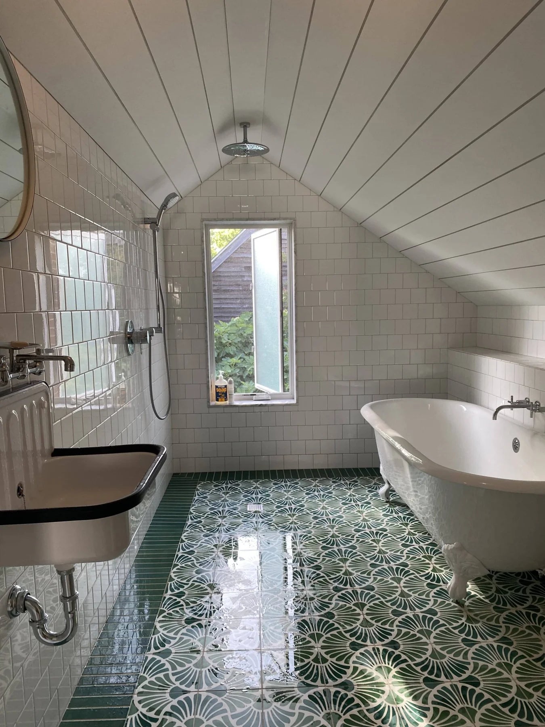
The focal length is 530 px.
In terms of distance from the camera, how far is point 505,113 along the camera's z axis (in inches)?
70.2

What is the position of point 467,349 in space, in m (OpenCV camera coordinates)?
(1.59, -0.11, 4.30)

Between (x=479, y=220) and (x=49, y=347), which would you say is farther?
(x=479, y=220)

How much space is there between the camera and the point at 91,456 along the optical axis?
1776 mm

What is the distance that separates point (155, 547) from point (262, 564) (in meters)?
0.70

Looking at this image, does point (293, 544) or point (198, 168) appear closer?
point (293, 544)

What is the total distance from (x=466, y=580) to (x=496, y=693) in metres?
0.61

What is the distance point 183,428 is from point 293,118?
2.62 meters

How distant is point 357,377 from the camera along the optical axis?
451cm

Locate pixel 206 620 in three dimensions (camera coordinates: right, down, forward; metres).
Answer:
(-0.31, 1.20, 2.46)

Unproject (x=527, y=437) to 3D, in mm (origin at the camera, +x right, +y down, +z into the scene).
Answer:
(1476, 427, 3055)

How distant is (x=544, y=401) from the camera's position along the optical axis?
9.94ft

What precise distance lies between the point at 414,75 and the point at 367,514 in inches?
108

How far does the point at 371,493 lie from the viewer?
4.04m

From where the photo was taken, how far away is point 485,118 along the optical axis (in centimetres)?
188

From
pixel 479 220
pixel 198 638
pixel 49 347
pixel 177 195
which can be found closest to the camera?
pixel 49 347

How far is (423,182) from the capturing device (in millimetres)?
2742

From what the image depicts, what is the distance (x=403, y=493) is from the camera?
129 inches

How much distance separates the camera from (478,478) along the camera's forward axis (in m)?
2.33

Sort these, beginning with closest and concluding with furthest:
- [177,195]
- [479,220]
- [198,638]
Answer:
[198,638]
[479,220]
[177,195]

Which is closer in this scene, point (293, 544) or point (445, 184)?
point (445, 184)

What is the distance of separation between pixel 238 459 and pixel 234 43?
3180 mm

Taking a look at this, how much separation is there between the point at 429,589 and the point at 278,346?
2422mm
